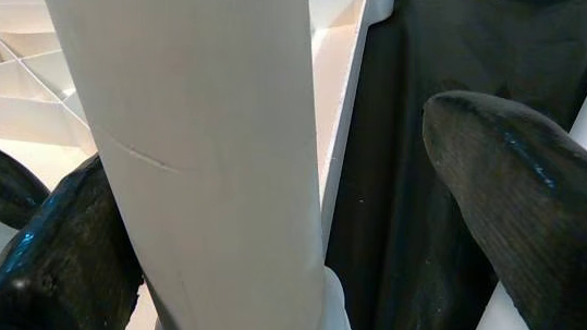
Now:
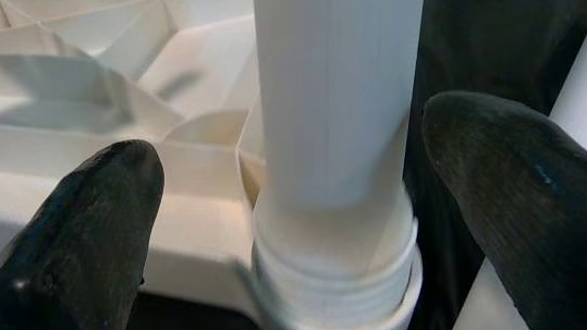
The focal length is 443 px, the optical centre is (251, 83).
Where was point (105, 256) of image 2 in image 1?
on the gripper
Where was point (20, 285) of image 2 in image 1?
on the gripper
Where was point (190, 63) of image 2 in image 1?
hidden
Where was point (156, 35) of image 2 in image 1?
hidden
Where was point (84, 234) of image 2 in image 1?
on the gripper
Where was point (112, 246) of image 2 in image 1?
on the gripper
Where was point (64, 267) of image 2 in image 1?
on the gripper
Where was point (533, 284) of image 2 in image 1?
on the gripper
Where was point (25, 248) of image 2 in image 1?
on the gripper
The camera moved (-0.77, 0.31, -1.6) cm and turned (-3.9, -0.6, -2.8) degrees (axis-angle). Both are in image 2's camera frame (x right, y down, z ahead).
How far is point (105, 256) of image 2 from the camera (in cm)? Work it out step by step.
Match in image 1: it moves with the camera, so can't triangulate
Depth by eye ~ 7.0 cm
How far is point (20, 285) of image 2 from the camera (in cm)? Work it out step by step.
Match in image 1: it moves with the camera, so can't triangulate
Depth by eye ~ 5.7 cm
